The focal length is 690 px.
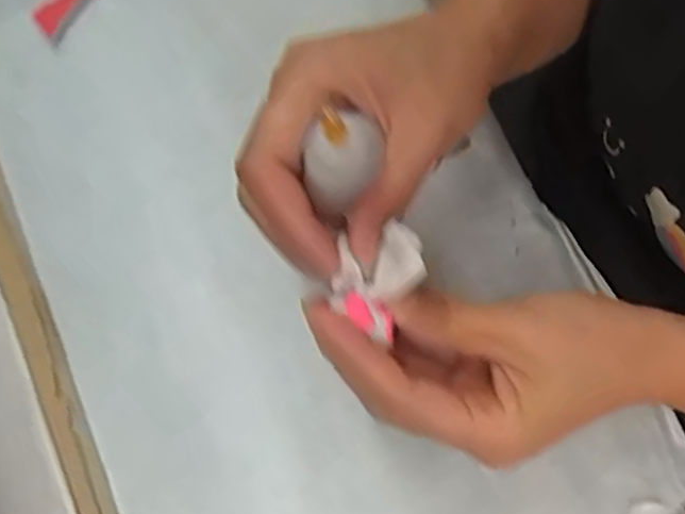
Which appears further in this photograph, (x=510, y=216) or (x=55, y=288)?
(x=55, y=288)

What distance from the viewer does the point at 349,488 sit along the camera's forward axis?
0.286 metres

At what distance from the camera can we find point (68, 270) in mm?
341

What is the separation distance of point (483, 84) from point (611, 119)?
84mm

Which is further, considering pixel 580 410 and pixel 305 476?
pixel 305 476

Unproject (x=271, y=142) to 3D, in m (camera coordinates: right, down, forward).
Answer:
(-0.019, -0.033, 0.219)

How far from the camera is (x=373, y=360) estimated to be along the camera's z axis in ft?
0.712

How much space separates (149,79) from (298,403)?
18.1 cm

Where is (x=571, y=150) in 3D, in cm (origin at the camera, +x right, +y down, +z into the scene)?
(12.6, -5.8, 36.4)

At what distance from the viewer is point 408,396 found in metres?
0.215

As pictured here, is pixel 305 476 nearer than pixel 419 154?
No

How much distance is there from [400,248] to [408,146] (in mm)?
35

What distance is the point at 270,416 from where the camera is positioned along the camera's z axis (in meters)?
0.304

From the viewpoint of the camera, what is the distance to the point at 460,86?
0.240 metres

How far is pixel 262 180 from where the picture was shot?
8.84 inches

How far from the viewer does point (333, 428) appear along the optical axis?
0.294 meters

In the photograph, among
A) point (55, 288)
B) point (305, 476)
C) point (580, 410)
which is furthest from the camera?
point (55, 288)

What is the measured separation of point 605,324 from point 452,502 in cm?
10.4

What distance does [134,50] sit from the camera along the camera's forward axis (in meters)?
0.378

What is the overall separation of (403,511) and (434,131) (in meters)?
0.153

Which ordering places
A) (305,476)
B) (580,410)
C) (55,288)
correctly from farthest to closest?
1. (55,288)
2. (305,476)
3. (580,410)

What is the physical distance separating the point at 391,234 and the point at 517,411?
0.228ft

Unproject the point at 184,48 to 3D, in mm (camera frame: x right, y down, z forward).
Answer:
(-73, -101, 379)
